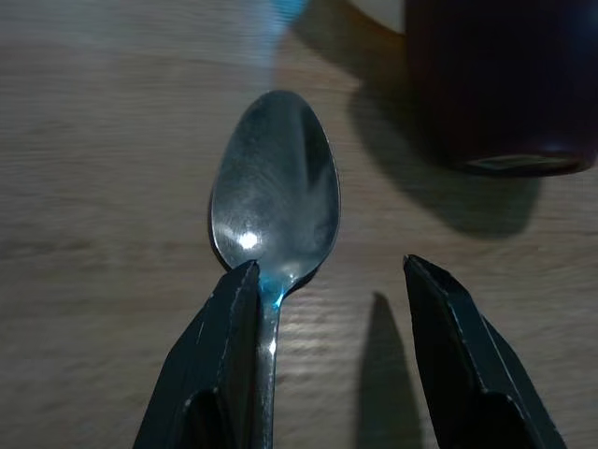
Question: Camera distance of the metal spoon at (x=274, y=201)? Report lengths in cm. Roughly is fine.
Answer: Approximately 11 centimetres.

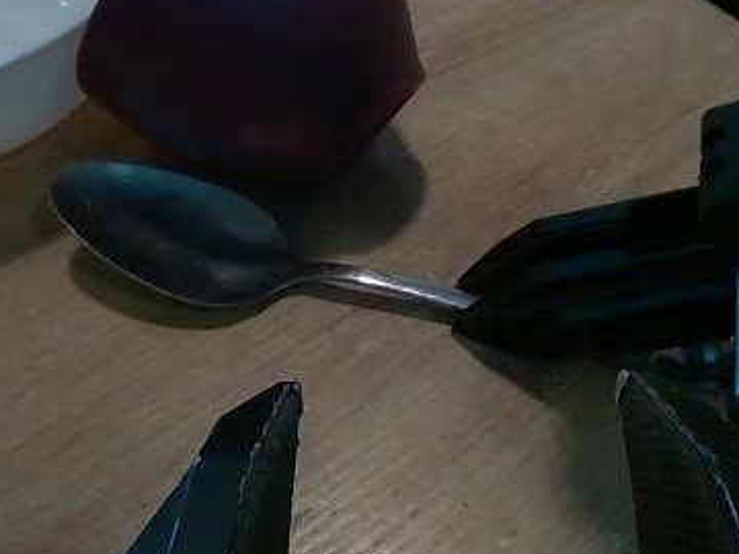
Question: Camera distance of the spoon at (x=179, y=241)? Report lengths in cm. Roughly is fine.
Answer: Approximately 23 centimetres.

